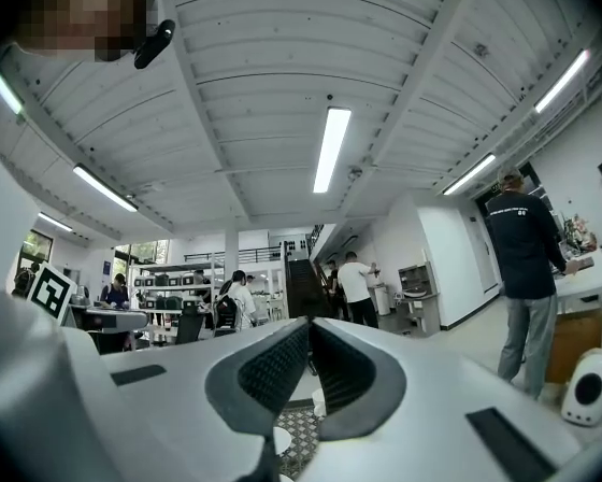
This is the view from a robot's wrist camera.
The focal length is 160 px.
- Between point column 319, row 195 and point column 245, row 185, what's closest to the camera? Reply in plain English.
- It's point column 245, row 185.
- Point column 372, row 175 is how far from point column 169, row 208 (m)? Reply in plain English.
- My estimate is 3.92 m.
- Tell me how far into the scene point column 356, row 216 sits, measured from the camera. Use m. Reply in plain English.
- About 3.73 m.
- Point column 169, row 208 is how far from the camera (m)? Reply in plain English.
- I'd say 2.79 m.
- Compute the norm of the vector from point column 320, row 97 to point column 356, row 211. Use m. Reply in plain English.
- They're about 2.75 m apart.
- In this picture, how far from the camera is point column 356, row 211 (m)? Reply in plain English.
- It's about 3.70 m away.
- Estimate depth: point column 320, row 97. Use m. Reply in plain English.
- About 1.30 m.
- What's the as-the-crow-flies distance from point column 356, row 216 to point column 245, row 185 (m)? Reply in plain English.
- The distance is about 2.54 m.
